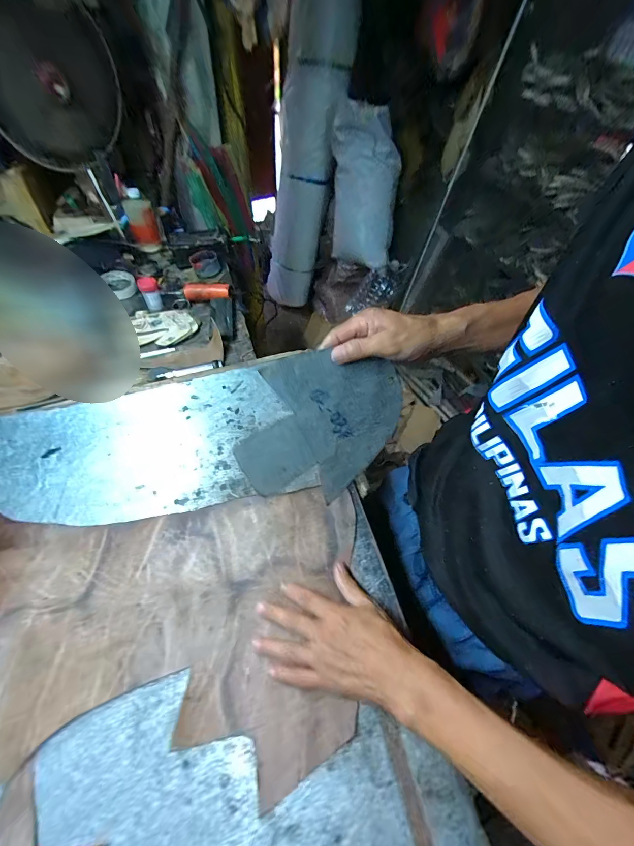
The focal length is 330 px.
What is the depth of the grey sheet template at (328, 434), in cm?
39.7
